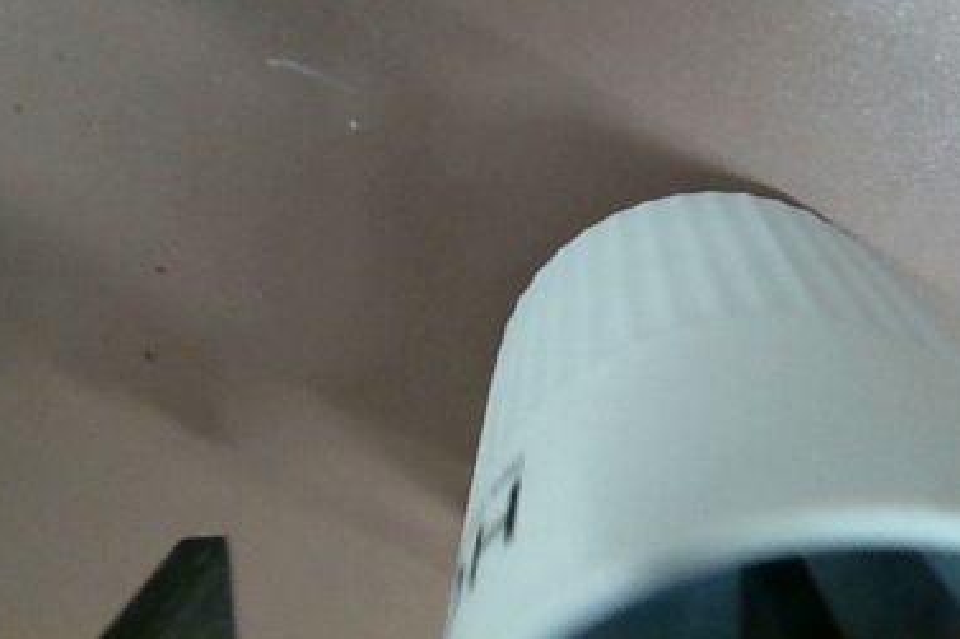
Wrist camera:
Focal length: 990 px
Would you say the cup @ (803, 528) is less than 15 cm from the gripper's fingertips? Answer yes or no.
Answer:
Yes
